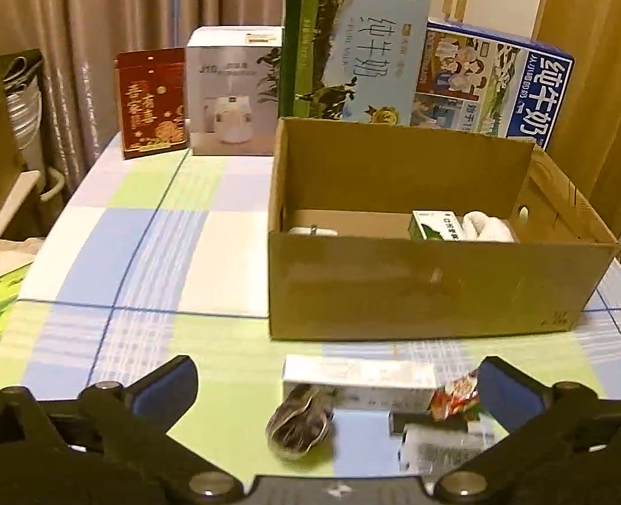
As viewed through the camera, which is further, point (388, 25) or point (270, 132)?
point (270, 132)

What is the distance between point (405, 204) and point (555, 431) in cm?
51.0

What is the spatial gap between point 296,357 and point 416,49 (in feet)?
1.545

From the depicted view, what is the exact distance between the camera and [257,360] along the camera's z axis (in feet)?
1.276

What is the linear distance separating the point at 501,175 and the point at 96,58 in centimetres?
148.7

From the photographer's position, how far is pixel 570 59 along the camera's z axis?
0.585 meters

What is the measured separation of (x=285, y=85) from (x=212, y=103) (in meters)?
0.112

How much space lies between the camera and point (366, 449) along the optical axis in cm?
32.5

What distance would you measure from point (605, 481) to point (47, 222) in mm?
1710

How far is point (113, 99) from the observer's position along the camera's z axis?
147.8 centimetres

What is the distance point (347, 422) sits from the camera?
344 millimetres

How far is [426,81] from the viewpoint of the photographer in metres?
0.640

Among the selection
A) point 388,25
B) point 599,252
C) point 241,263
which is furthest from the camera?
point 388,25

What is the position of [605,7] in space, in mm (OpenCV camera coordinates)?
(574, -492, 600)

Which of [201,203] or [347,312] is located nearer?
[347,312]

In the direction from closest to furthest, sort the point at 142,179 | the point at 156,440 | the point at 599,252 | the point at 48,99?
the point at 156,440 → the point at 599,252 → the point at 142,179 → the point at 48,99

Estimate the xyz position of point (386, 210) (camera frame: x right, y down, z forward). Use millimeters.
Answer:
(102, -57, 569)

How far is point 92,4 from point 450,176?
1428 mm

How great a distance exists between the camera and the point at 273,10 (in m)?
1.342

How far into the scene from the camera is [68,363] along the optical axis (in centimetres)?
36.1

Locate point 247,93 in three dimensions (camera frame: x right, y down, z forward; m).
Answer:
(-0.095, -0.233, 0.598)

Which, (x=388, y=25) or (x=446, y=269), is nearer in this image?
(x=446, y=269)

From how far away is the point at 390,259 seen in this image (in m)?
0.338
